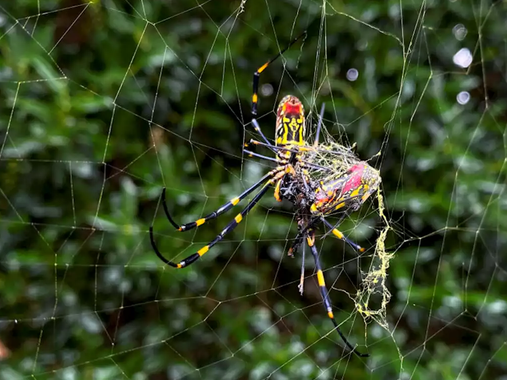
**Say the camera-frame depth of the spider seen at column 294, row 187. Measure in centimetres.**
12.5 centimetres

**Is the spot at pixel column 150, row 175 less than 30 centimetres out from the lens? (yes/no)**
yes

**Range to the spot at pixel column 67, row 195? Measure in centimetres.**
15.5 centimetres

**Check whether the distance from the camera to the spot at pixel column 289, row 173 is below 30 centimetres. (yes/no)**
yes

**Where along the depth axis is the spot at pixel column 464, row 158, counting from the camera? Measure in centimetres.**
17.6 centimetres

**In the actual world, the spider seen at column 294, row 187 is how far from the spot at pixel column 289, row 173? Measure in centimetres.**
0.5 centimetres

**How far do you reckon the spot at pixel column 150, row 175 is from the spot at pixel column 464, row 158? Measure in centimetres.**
11.5 centimetres

